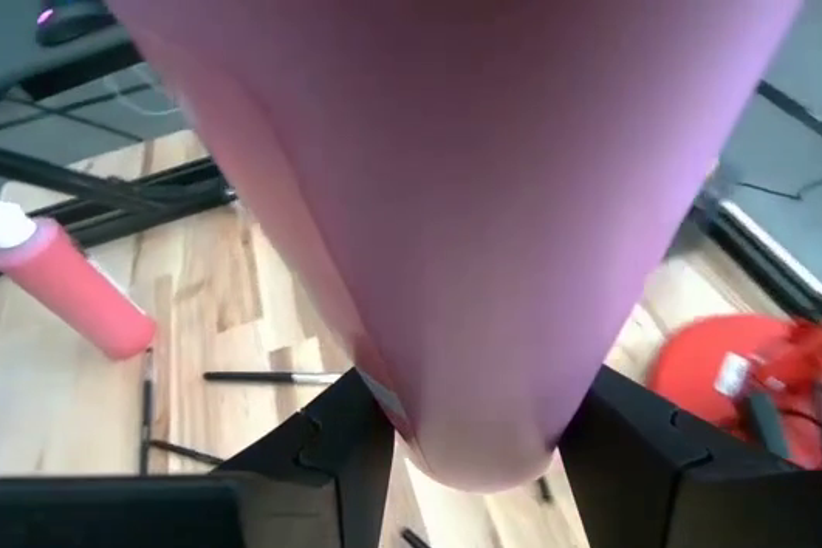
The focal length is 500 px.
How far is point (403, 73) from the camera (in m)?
0.033
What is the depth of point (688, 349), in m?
0.359
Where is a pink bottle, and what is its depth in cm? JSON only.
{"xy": [34, 254], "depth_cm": 35.5}
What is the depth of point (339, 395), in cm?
7.9
